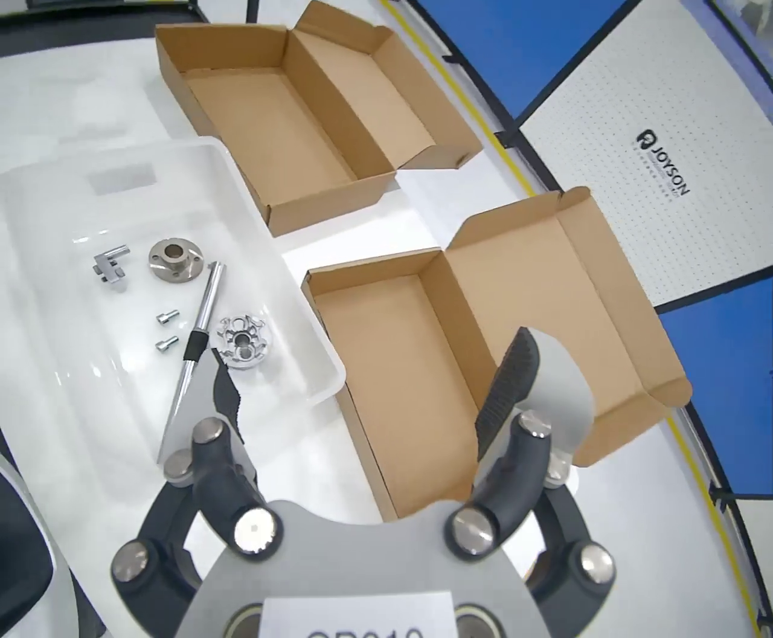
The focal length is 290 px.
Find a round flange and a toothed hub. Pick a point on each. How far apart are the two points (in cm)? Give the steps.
Round flange: pixel (175, 259), depth ≈ 32.4 cm
Toothed hub: pixel (244, 341), depth ≈ 33.4 cm
Gap in the image plane ≈ 12.1 cm
Depth gap = 33.4 - 32.4 = 1.0 cm
Distance = √(gap in the image plane² + depth gap²) = √(12.1² + 1.0²) = 12.1 cm
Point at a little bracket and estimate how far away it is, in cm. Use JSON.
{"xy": [110, 266], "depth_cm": 29.8}
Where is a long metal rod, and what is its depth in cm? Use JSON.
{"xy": [201, 314], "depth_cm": 32.7}
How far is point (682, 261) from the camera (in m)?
1.321
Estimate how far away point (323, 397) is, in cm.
26.8
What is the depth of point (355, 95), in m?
0.511
